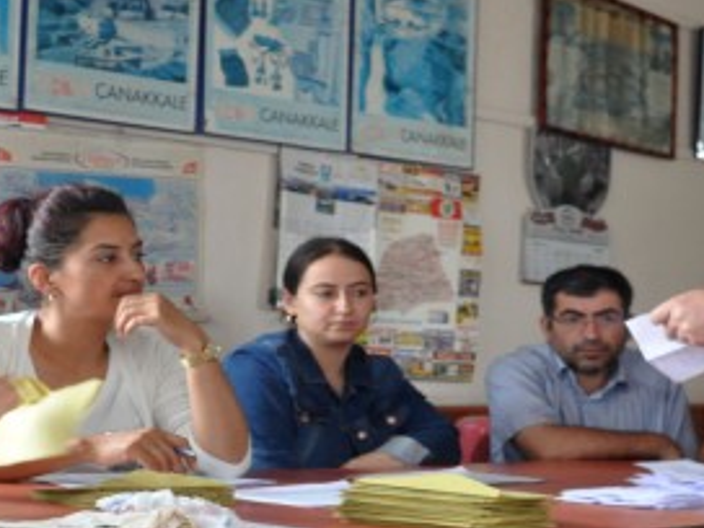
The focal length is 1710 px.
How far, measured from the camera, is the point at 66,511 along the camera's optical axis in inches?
93.1

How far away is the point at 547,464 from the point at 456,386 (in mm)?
1714

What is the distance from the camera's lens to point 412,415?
3.92 meters

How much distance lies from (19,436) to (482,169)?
3.17m

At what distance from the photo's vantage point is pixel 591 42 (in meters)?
5.79

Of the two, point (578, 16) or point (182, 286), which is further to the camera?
point (578, 16)

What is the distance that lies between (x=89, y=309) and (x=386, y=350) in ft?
6.43

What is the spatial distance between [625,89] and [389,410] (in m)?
2.42

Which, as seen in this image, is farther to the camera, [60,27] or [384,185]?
[384,185]

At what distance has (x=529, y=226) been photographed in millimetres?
5585

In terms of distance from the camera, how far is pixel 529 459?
12.9 feet

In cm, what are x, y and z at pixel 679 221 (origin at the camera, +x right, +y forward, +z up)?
(119, 624, 15)

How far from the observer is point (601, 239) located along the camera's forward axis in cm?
587

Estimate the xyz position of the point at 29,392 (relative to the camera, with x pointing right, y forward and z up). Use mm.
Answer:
(-462, 2451, -184)

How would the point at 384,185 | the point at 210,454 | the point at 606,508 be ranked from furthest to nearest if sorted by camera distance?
the point at 384,185 > the point at 210,454 > the point at 606,508

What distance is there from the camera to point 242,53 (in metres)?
4.65

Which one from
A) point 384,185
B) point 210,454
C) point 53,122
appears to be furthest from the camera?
point 384,185

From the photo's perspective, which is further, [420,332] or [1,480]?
[420,332]

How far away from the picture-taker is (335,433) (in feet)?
12.4

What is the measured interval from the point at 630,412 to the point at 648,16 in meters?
2.29

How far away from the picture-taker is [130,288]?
3.25 m

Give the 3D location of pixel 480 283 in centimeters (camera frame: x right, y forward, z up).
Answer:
(41, 543, -6)

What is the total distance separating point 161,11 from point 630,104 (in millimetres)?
2095
